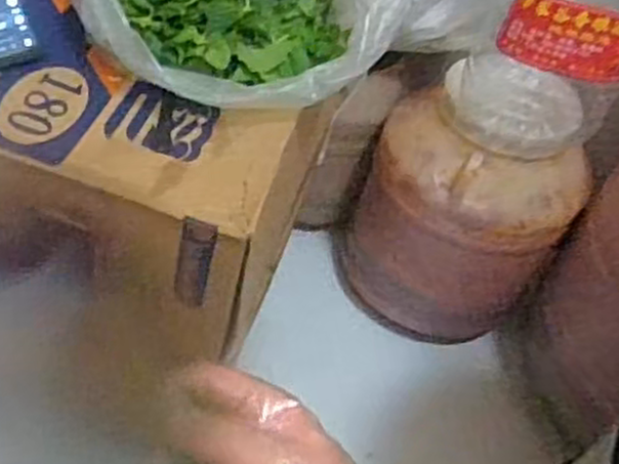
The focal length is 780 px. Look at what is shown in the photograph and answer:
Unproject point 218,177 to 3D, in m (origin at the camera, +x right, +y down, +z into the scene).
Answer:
(-0.070, -0.041, 0.586)

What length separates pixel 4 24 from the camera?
600 millimetres

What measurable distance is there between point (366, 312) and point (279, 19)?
0.64 meters

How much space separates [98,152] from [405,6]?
492 mm

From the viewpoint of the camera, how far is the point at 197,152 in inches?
23.82

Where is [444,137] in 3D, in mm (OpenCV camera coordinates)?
(151, -113, 973)

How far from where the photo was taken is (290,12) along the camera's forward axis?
654mm

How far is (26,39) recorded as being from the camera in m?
0.61

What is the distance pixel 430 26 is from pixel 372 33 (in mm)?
408

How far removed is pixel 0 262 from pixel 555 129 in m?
0.65

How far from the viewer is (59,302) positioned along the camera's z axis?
0.64 metres

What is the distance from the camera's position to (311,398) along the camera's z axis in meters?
1.25

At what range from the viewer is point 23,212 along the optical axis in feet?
1.92

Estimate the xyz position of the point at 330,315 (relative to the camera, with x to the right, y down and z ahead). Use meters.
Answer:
(0.024, 0.127, 1.239)

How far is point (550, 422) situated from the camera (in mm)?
1114

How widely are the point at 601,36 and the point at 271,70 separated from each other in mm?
346

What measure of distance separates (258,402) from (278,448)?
1.52 inches

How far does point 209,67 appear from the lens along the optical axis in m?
0.61
